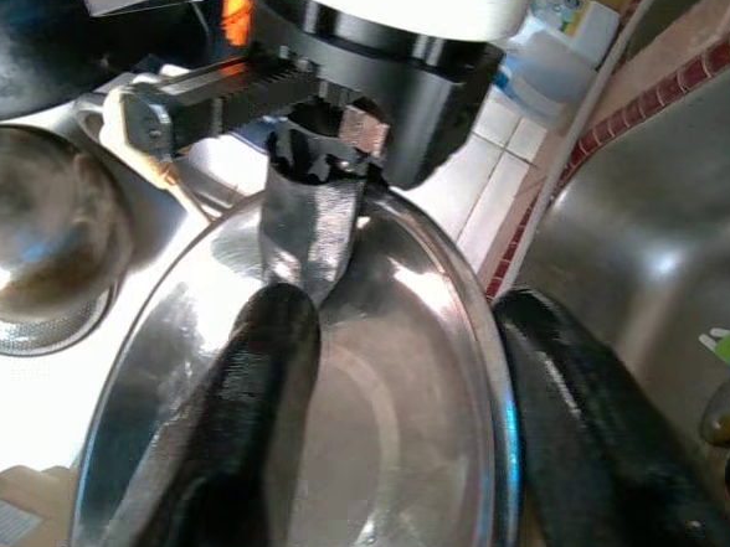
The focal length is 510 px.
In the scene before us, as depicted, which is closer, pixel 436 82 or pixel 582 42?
pixel 436 82

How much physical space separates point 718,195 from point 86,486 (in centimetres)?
45.6

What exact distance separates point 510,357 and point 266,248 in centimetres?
9.0

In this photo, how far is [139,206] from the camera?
0.507 m

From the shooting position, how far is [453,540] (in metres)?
0.100

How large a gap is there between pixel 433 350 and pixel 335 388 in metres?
0.046

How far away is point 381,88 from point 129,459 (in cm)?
17.7

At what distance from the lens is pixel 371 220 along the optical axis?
144 mm

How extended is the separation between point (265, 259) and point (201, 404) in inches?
3.84

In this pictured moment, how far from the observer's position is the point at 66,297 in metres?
0.448

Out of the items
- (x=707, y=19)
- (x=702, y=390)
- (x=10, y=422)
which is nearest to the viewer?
(x=707, y=19)

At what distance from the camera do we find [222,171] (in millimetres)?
569

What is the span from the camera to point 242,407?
6.3 centimetres

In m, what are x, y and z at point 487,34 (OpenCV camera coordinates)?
(0.024, -0.046, 0.095)

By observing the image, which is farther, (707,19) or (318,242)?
(707,19)

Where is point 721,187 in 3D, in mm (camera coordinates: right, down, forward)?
(276, -66, 379)

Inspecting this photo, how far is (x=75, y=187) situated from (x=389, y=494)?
0.425m

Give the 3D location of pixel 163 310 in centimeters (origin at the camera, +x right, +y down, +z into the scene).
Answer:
(-8.2, 1.5, 20.2)

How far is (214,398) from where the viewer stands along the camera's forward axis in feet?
0.210

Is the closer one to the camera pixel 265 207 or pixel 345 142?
pixel 345 142

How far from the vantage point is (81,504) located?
7.34 inches

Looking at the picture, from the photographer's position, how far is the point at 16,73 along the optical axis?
1.339 feet

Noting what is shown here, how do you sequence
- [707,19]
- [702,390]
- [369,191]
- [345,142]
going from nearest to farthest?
1. [345,142]
2. [369,191]
3. [707,19]
4. [702,390]
